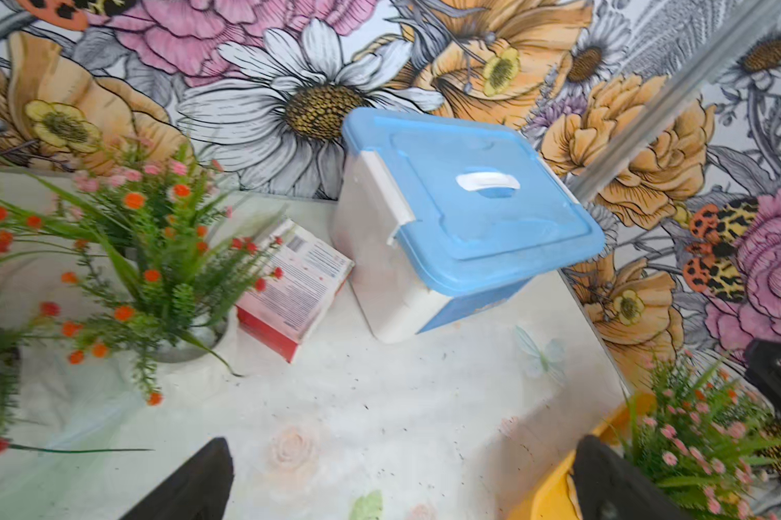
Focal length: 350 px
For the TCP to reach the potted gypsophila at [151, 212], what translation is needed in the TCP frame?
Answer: That's 18.0 centimeters left, 0.6 centimeters up and 17.1 centimeters forward.
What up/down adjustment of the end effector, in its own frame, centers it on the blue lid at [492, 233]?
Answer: The up/down move of the end effector in its own frame that lines it up with the blue lid at [492, 233] is 5.6 centimeters down.
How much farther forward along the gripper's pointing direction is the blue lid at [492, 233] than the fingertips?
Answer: I'd say 28.5 centimeters.
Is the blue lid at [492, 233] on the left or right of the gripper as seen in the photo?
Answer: Should be right.
